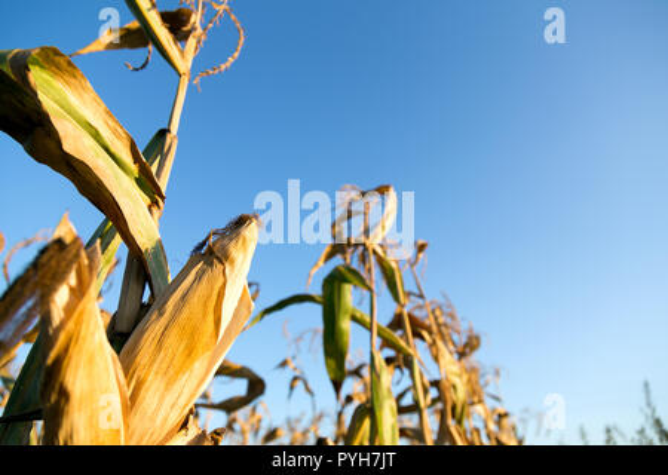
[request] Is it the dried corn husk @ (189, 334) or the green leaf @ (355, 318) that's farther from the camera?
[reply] the green leaf
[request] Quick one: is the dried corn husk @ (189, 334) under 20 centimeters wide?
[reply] yes
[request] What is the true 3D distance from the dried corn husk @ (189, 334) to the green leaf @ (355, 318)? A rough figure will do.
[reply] 97 centimeters
